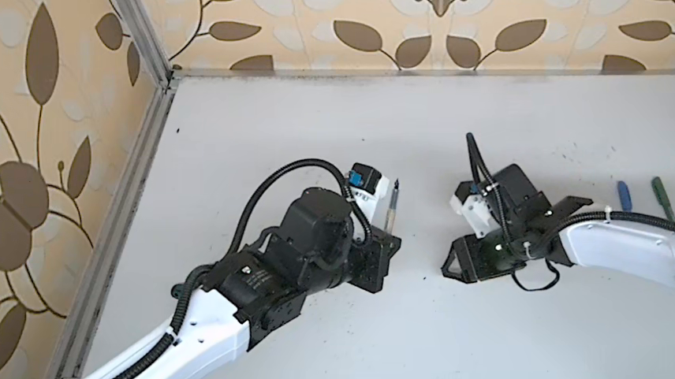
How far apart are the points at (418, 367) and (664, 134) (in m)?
0.657
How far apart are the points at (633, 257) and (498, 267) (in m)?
0.262
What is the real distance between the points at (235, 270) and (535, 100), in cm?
79.4
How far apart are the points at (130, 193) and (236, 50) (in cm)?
35.0
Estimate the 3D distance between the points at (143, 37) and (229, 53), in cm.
17.0
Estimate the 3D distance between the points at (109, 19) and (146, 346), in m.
0.782
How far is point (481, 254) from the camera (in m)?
0.830
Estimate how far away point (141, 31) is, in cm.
116.0
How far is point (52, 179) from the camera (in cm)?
90.0
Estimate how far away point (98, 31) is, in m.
1.034
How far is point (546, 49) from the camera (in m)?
1.209
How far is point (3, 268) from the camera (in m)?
0.794
